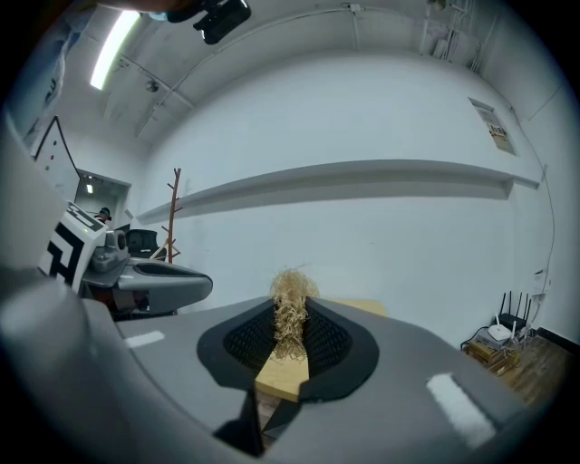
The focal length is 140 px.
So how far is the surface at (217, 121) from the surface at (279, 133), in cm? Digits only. 82.5
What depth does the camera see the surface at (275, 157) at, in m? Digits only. 0.768
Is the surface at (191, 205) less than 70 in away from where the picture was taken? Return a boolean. True
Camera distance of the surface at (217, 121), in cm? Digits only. 104.4
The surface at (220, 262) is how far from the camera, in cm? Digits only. 103.0
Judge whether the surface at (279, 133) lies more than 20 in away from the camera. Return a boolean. True
